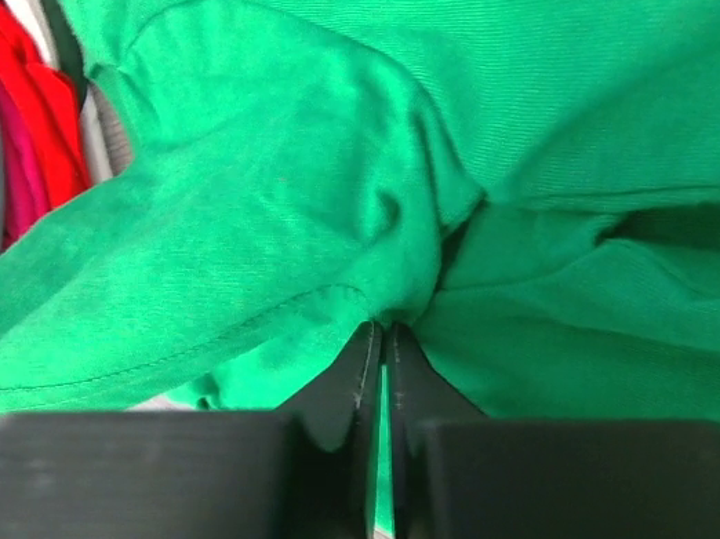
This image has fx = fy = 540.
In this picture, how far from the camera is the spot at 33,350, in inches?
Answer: around 5.5 in
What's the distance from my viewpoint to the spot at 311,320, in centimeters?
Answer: around 15.0 cm
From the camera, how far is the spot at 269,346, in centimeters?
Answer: around 19.8 cm
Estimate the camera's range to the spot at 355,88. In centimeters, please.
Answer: around 12.7 cm
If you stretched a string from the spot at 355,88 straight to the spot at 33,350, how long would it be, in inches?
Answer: around 4.1 in
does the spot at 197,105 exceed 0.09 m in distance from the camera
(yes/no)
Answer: yes
